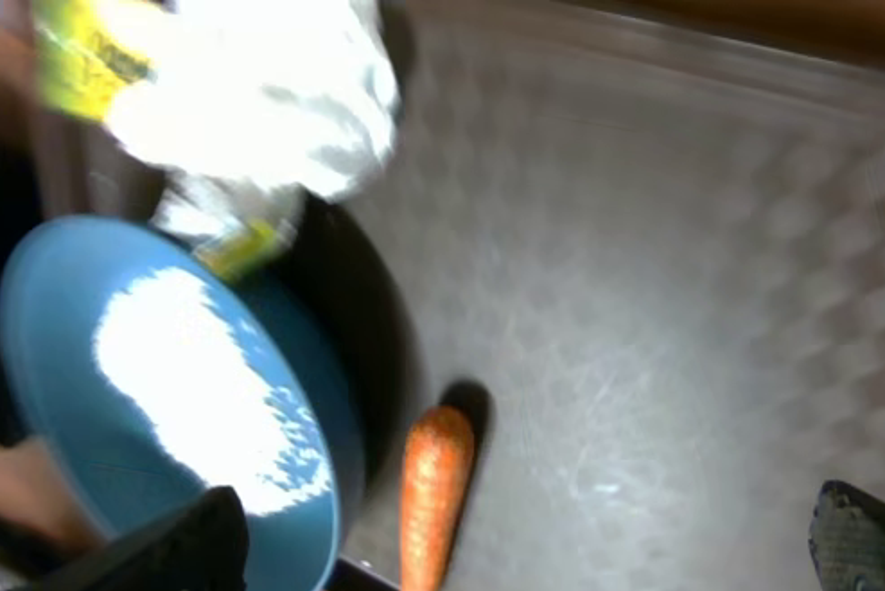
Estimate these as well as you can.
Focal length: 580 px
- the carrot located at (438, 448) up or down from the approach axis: down
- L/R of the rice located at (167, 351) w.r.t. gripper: left
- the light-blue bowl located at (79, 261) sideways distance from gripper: left: 8.1 inches
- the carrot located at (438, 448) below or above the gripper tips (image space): above
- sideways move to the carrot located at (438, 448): left: 1.2 inches
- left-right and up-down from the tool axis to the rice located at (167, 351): left: 7.3 inches, down: 2.8 inches
